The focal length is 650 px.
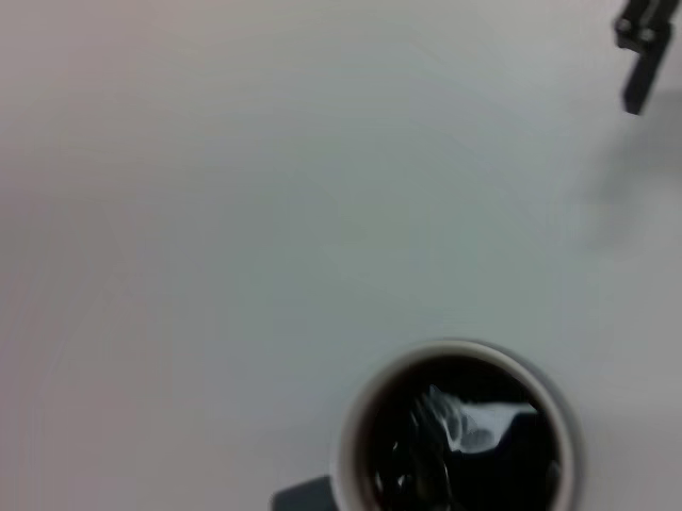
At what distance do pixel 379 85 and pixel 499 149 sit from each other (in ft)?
0.254

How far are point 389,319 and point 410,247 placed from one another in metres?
0.039

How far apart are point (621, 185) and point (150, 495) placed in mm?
279

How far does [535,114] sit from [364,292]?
0.407 ft

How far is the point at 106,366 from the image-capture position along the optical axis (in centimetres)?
36.7

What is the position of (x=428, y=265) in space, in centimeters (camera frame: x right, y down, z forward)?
(4.8, 0.4, 32.5)

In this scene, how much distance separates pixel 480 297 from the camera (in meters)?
0.313

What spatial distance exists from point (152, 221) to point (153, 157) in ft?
0.138

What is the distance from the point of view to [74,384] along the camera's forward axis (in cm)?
37.0

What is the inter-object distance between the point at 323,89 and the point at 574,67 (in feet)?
0.439

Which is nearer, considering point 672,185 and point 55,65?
point 672,185

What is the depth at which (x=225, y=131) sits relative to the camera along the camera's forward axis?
385 millimetres

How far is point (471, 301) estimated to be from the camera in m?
0.314

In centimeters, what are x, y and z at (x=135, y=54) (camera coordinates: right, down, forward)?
(-12.7, -13.1, 42.2)

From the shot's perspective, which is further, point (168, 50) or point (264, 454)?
point (168, 50)

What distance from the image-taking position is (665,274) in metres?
0.291

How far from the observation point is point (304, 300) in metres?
0.341

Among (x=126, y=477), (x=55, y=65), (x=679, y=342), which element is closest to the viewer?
(x=679, y=342)

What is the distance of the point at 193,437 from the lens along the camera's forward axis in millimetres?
339

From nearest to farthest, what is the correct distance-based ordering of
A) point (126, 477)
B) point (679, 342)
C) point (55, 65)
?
point (679, 342) < point (126, 477) < point (55, 65)

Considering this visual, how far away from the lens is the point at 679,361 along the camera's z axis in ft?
0.918

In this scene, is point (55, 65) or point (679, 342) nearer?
point (679, 342)

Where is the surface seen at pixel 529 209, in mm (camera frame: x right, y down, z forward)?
(95, -24, 317)
